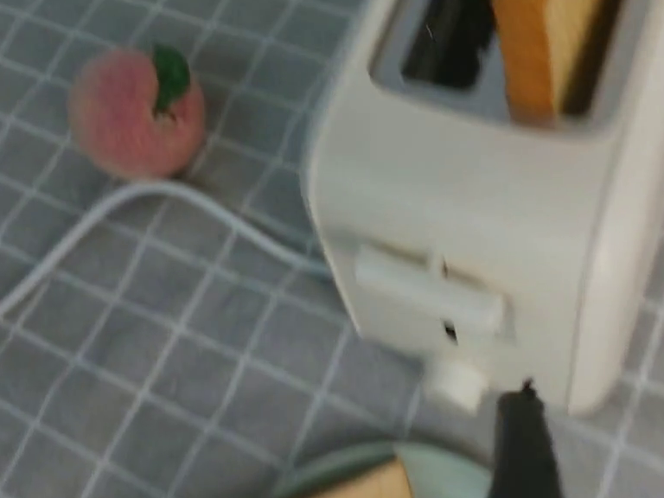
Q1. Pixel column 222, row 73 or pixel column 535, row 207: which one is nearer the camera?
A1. pixel column 535, row 207

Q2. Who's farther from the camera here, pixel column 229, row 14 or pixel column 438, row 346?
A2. pixel column 229, row 14

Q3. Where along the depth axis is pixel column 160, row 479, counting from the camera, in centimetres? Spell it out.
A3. forty-two centimetres

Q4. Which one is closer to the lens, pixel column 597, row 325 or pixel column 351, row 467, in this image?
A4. pixel column 597, row 325

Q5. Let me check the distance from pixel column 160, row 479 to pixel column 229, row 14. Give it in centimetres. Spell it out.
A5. thirty-three centimetres

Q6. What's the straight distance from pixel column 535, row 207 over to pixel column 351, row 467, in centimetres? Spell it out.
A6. nineteen centimetres

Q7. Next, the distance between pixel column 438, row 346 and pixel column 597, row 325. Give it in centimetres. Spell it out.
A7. eleven centimetres

